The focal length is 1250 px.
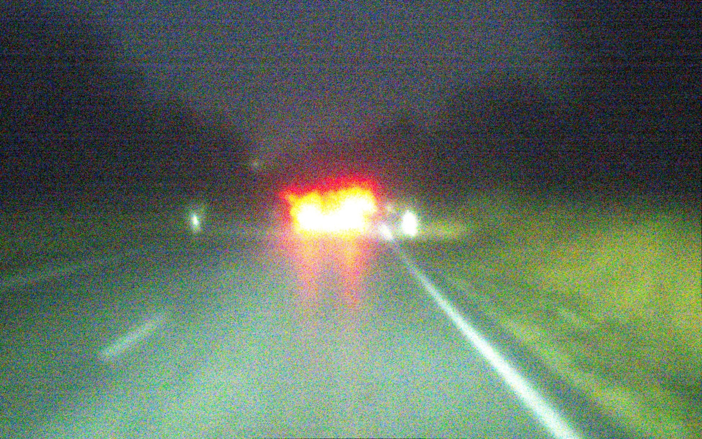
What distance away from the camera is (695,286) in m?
18.0

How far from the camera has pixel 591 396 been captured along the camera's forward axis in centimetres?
1004

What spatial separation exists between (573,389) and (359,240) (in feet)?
98.6

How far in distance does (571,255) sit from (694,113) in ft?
16.2

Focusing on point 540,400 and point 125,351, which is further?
point 125,351

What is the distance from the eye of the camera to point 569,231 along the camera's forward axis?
3137 cm

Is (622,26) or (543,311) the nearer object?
(543,311)

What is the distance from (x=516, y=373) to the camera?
11.1 meters

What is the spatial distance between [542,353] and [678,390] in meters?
2.31

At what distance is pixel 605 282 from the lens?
74.6 ft

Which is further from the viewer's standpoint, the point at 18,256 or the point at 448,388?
the point at 18,256

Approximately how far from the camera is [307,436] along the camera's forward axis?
806 cm

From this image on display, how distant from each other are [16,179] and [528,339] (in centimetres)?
3263

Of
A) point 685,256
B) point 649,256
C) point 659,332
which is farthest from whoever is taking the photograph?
point 649,256

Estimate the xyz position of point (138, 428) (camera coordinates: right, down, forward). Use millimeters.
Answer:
(-1386, 1390, 8239)

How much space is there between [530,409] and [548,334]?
15.7ft

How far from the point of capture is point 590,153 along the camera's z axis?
3832cm

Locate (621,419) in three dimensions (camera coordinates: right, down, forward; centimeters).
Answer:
(194, 144, 892)

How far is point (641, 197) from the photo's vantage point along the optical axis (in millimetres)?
30868

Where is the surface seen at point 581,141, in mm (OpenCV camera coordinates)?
(7236, -2280, 38873)

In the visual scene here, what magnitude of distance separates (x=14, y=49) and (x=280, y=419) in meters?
40.3

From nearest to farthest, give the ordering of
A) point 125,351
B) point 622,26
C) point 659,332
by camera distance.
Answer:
point 125,351
point 659,332
point 622,26

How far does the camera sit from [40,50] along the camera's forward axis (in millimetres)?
46652
